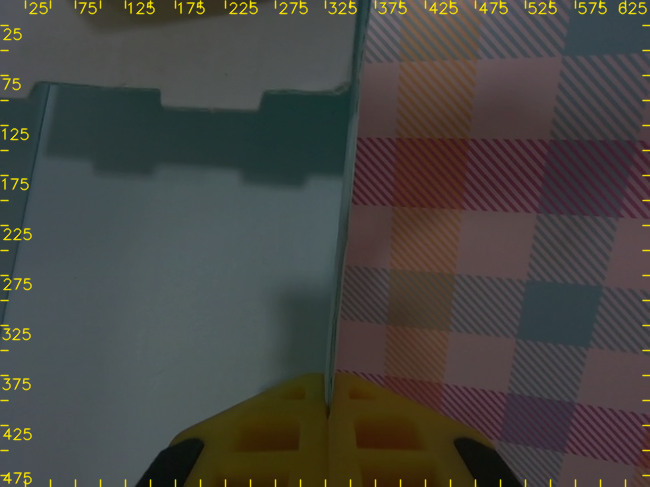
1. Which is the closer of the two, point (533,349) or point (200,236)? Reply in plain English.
For point (533,349) versus point (200,236), closer to the camera is point (200,236).
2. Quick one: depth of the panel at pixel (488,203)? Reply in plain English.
The panel at pixel (488,203) sits 49.6 centimetres from the camera.
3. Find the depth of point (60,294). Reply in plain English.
The distance between the camera and point (60,294) comes out to 11.6 centimetres.
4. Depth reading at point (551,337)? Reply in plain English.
The image puts point (551,337) at a depth of 52.9 centimetres.
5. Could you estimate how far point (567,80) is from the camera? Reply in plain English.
The distance from the camera to point (567,80) is 43.7 centimetres.
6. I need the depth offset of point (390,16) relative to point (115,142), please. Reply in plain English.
The front-to-back separation from point (115,142) back to point (390,16) is 33.6 centimetres.
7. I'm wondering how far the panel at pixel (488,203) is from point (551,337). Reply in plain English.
The vector from point (551,337) to the panel at pixel (488,203) has a length of 20.5 centimetres.
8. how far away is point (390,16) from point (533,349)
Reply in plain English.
As the crow flies, point (533,349) to point (390,16) is 46.5 centimetres.
